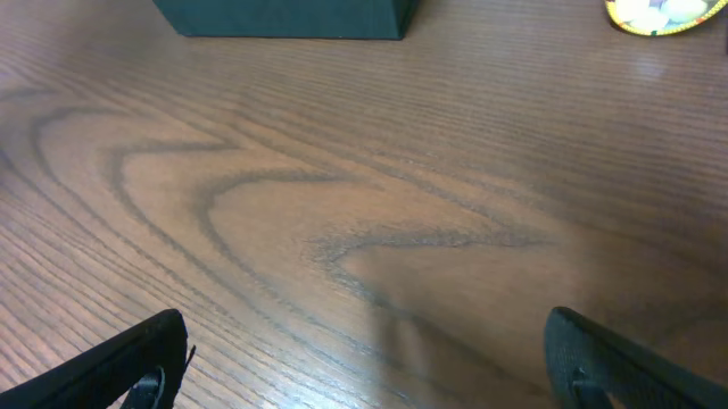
How much should the claw move across and up or down to aim at the dark teal matte cardboard box at [320, 18]? No need to be exact. 3 centimeters left, 8 centimeters up
how much further forward from the jaw tips to the dark teal matte cardboard box at [320, 18]
No need to be exact. around 21 centimeters
